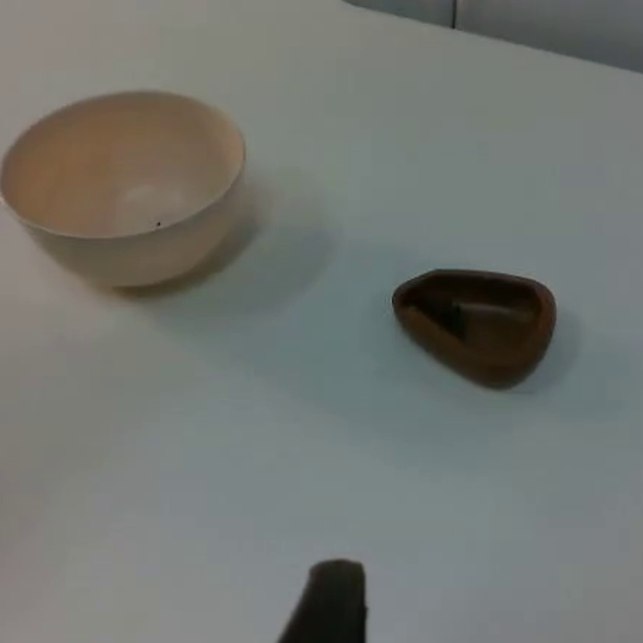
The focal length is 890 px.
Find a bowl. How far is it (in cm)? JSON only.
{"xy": [121, 182], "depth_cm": 61.2}
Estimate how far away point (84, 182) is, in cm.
59.3
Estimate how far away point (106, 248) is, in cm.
51.0
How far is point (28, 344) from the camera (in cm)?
53.5
